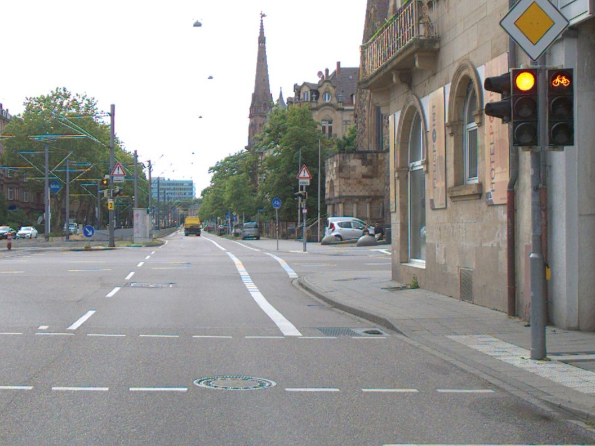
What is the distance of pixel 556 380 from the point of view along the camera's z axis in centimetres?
895

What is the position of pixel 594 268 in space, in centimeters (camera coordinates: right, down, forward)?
(393, 58, 1257)

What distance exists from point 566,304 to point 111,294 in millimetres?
9875

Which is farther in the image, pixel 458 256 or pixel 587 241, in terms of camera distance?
pixel 458 256

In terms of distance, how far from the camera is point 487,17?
15.2 m

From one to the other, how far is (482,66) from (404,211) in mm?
6433

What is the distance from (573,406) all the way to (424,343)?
4102 mm

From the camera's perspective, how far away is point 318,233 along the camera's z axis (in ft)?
232

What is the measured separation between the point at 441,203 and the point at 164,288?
7158 mm

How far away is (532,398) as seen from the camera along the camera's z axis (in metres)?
8.07

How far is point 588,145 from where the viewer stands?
1259 centimetres

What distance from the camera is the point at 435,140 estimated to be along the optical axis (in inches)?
724

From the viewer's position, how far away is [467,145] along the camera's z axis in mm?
17096

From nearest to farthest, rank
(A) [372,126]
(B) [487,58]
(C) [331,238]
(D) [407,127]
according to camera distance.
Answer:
(B) [487,58] → (D) [407,127] → (C) [331,238] → (A) [372,126]

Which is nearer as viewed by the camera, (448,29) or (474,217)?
(474,217)

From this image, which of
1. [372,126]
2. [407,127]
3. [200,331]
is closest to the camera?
[200,331]

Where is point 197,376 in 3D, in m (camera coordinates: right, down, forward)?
(-0.96, 1.41, 8.71)

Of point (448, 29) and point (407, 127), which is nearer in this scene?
point (448, 29)

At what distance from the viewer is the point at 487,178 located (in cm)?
1530

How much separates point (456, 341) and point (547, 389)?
3.33 m

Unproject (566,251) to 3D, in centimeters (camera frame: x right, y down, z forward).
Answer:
(364, 37, 1278)

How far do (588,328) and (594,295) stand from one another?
432 mm

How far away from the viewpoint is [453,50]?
56.3 ft
